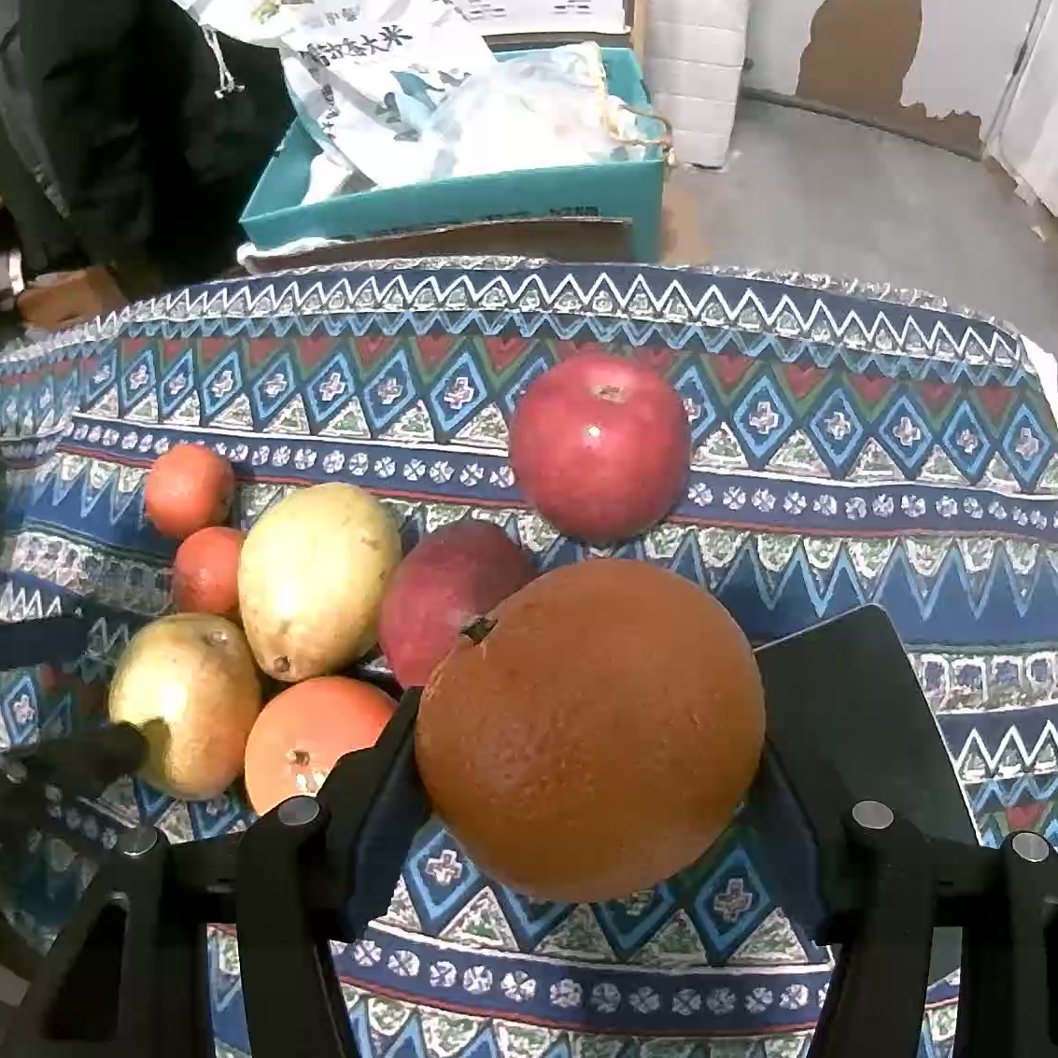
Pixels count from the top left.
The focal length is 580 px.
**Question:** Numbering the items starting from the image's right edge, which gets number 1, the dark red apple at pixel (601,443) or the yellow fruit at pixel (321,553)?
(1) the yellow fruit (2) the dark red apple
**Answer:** 2

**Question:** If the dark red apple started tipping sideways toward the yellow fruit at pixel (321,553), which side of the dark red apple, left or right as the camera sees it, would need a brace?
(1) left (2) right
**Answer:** 1

